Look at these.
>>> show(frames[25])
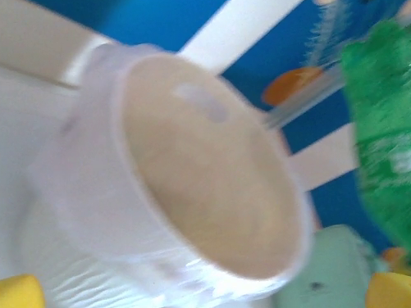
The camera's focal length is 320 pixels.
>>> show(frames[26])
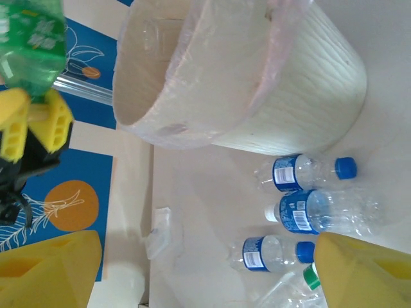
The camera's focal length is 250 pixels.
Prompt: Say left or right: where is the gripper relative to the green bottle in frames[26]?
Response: Right

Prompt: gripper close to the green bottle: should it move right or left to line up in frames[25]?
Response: Right

